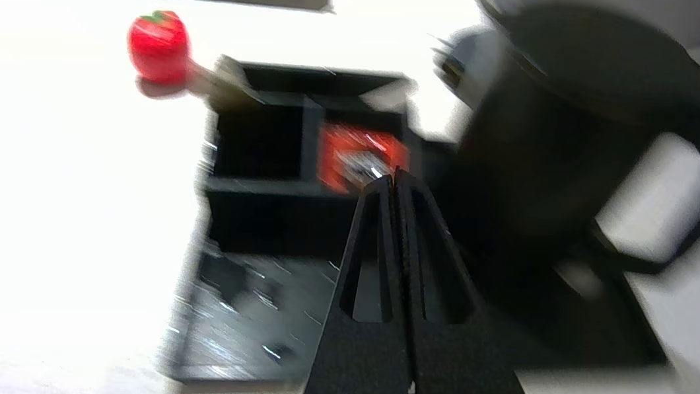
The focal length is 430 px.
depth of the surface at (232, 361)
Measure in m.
0.287m.
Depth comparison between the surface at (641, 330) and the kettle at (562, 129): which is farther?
The surface at (641, 330).
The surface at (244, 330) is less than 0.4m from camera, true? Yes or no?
Yes.
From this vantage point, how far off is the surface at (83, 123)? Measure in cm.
40.6cm.
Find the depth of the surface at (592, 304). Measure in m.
0.347m.
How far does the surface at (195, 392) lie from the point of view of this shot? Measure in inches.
10.7in.
